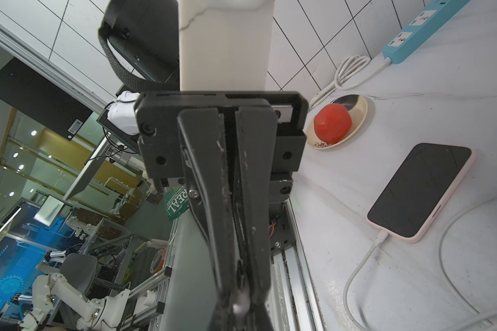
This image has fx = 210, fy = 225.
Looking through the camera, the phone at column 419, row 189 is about 0.31 metres away.
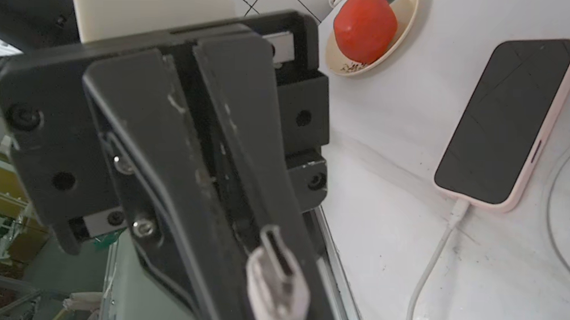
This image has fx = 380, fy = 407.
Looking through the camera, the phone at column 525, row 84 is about 0.33 metres away.
